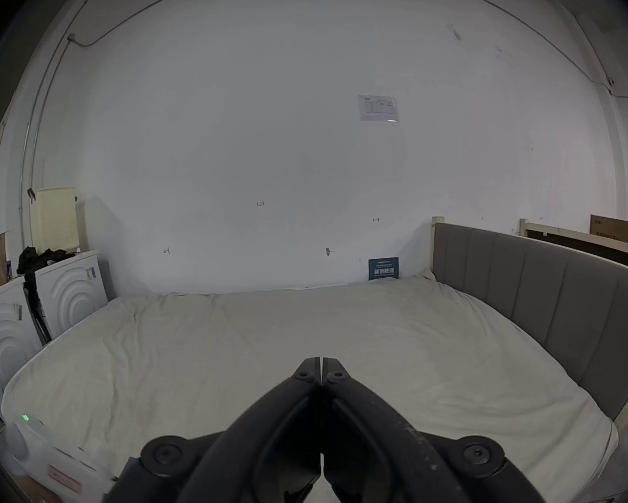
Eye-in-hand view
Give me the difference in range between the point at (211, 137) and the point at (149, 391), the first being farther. 68cm
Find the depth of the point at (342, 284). 116cm
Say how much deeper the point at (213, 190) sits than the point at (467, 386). 78cm
